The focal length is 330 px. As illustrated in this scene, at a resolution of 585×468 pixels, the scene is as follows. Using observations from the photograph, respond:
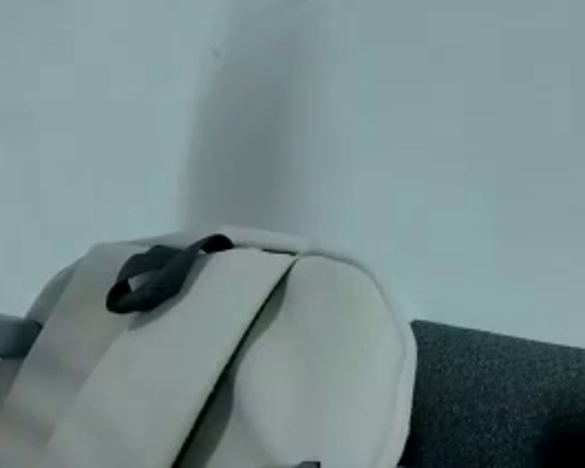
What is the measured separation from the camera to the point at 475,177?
8.80 inches

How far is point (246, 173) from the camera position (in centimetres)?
36.7

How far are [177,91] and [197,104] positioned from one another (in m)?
0.052

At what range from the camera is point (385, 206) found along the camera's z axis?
26.7cm

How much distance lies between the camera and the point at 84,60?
0.630 metres

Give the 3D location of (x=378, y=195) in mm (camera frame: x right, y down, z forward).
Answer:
(69, -33, 269)

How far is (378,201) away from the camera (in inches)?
10.62

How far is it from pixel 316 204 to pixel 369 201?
0.054 metres

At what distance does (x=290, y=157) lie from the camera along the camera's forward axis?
327mm

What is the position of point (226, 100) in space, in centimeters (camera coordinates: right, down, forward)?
(-7.6, -15.1, 38.1)

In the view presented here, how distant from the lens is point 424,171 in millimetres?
245

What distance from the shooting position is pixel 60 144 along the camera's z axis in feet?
2.232
